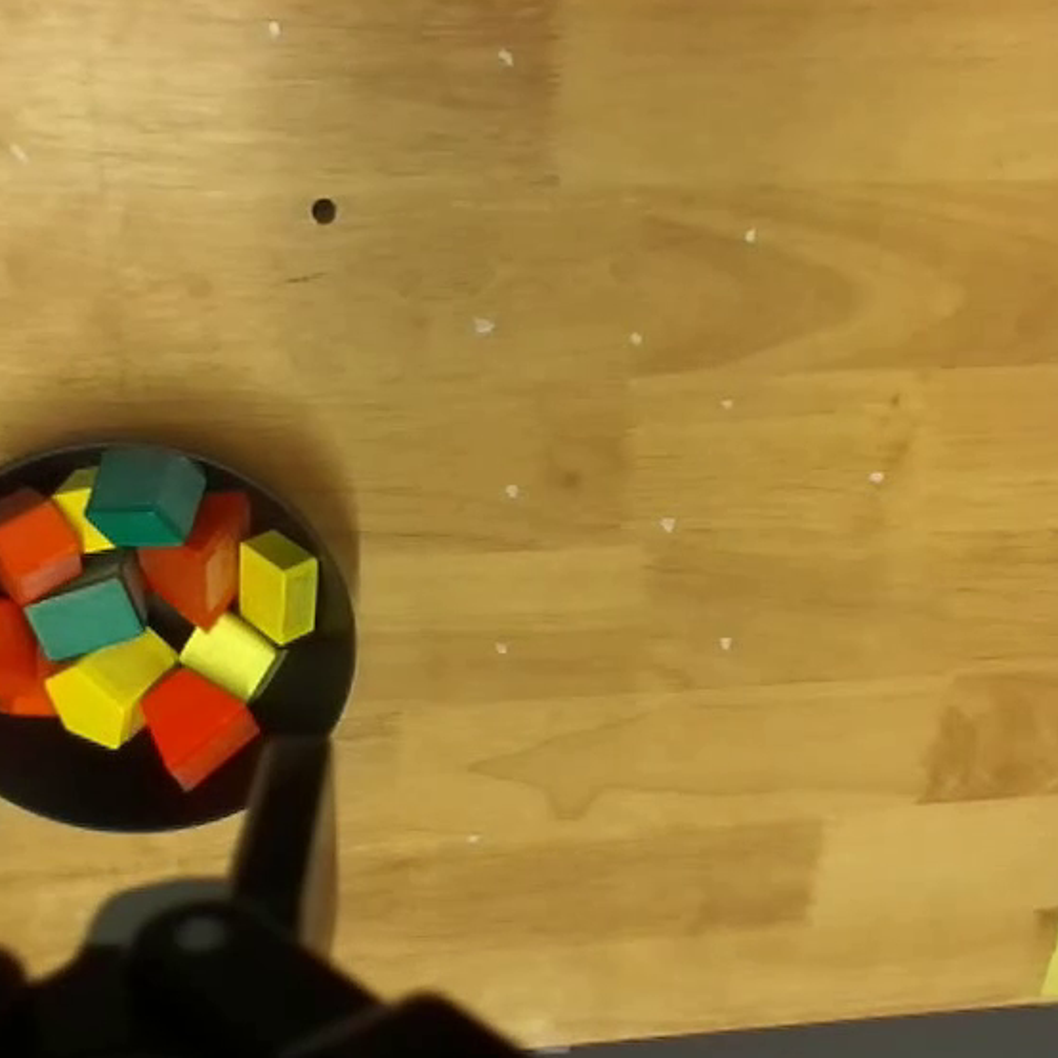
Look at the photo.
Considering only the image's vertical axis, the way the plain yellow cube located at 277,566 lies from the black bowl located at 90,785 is up.
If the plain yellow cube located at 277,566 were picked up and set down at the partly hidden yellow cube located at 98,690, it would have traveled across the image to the left.
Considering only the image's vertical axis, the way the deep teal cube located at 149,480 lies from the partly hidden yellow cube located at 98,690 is up.
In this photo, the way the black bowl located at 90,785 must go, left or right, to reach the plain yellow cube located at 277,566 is right.
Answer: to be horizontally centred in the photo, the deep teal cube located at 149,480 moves right.
